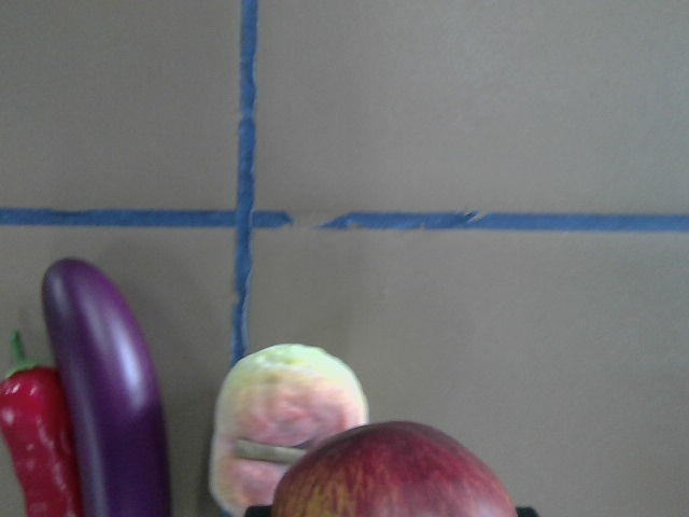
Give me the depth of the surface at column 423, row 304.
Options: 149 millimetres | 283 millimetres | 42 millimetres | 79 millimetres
283 millimetres
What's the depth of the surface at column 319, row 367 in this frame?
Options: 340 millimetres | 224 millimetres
224 millimetres
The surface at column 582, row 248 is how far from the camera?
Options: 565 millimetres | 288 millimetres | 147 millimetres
288 millimetres
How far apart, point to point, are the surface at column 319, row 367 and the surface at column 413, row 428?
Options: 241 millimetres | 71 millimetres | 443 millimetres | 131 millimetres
71 millimetres
